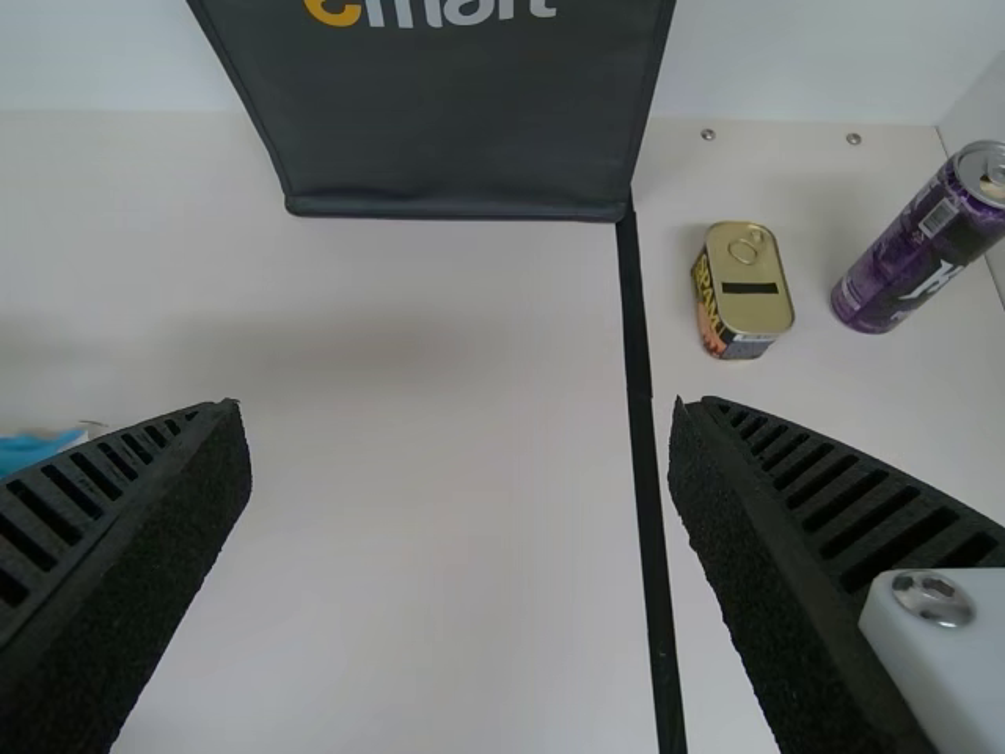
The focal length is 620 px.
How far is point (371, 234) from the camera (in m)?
0.538
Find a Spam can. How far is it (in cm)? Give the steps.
Location: (741, 289)
Edges: (735, 222), (750, 358)
Apparent size = √((750 − 735)² + (358 − 222)²) = 137 px
True size ≈ 11.0 cm
Distance = focal length × true size ÷ apparent size = 620 × 11.0 ÷ 137 = 49.8 cm
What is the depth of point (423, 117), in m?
0.453
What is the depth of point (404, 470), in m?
0.450
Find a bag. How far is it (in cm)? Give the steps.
Location: (396, 109)
Edges: (248, 110), (647, 110)
Apparent size = 647 − 248 = 399 px
True size ≈ 29.3 cm
Distance = focal length × true size ÷ apparent size = 620 × 29.3 ÷ 399 = 45.5 cm
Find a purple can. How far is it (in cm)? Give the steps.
Location: (953, 220)
Edges: (903, 213), (961, 270)
Apparent size = √((961 − 903)² + (270 − 213)²) = 81 px
True size ≈ 5.3 cm
Distance = focal length × true size ÷ apparent size = 620 × 5.3 ÷ 81 = 40.6 cm
